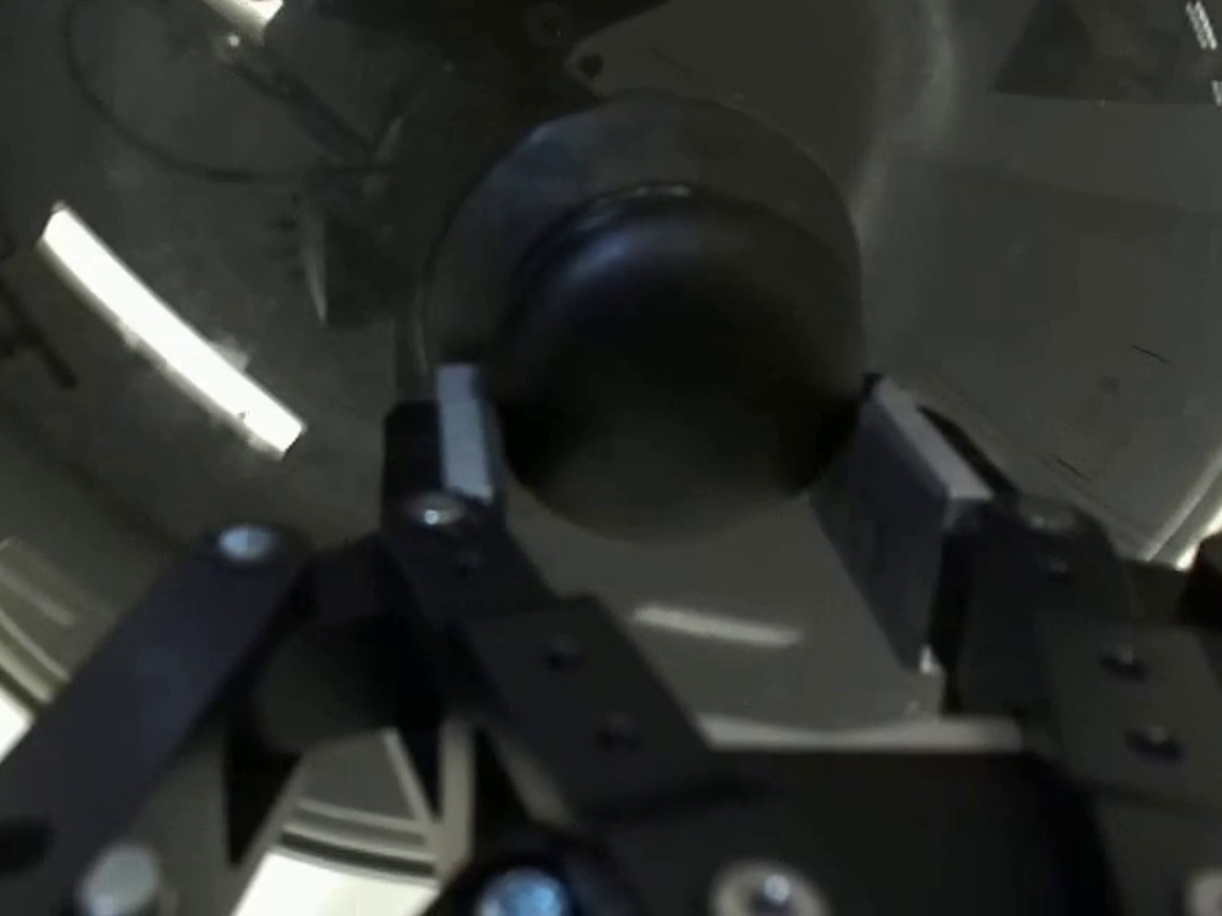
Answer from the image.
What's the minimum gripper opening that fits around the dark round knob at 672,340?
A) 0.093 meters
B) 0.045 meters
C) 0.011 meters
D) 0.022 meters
B
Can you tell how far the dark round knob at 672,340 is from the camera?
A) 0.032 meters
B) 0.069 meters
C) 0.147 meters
C
